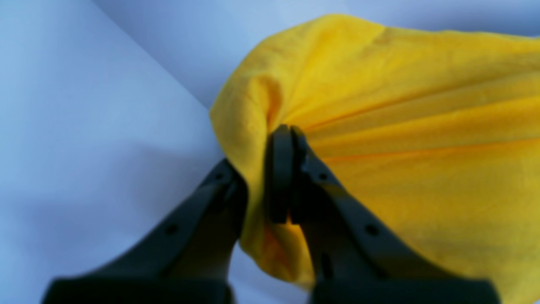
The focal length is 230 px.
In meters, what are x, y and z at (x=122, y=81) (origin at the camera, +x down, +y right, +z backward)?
(-0.161, -0.336, -0.502)

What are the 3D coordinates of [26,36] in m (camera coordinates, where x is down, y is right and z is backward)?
(-0.197, -0.412, -0.370)

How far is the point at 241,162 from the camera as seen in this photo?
0.307ft

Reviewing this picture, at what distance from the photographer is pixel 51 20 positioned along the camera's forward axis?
0.399 metres

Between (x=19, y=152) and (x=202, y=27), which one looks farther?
(x=202, y=27)

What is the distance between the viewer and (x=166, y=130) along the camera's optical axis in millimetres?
590

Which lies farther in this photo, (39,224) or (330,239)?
(39,224)

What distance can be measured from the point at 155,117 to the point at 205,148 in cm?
17.2

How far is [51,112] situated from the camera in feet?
1.296

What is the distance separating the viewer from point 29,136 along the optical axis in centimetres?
37.0

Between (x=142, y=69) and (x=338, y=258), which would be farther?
(x=142, y=69)

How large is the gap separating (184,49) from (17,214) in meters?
0.448

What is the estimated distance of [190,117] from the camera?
66.1 cm

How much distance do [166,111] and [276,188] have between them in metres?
0.594

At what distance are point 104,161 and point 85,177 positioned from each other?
45 millimetres

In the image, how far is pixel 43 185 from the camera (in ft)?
1.251

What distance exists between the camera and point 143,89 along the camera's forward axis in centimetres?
54.5

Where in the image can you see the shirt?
[400, 127]
